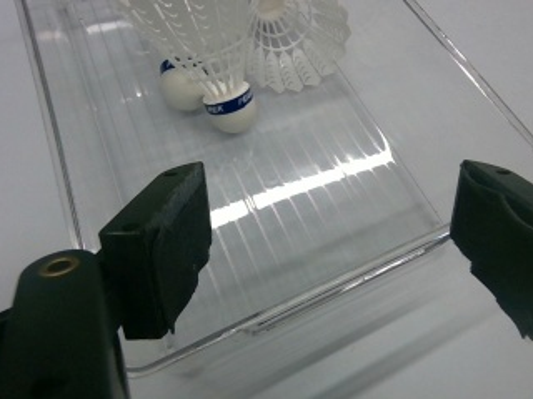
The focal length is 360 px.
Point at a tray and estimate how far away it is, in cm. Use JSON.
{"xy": [332, 182], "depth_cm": 20.5}
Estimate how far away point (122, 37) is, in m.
0.23
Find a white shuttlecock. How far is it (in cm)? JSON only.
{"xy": [300, 29], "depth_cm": 23.6}
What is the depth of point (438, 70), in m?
0.26
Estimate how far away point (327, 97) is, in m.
0.23
